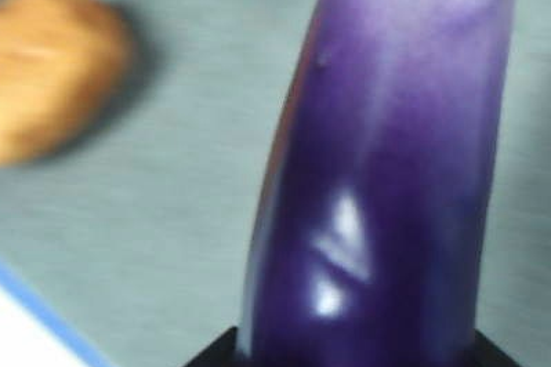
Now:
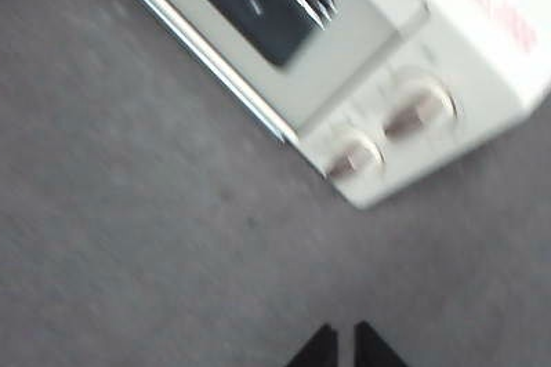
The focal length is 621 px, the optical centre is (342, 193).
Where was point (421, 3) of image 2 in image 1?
out of view
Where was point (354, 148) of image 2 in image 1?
out of view
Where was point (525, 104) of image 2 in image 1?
out of view
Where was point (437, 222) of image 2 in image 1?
out of view
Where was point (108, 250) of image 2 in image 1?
hidden
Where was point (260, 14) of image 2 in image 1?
out of view
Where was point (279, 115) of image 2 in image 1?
out of view
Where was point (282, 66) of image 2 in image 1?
out of view
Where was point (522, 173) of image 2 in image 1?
out of view
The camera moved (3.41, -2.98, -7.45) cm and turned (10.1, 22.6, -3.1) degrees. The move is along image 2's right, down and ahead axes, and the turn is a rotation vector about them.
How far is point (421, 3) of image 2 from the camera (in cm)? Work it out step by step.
In image 1: out of view, so can't triangulate
Estimated depth: about 26.6 cm
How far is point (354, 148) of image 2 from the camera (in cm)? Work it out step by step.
In image 1: out of view, so can't triangulate
Estimated depth: about 36.2 cm
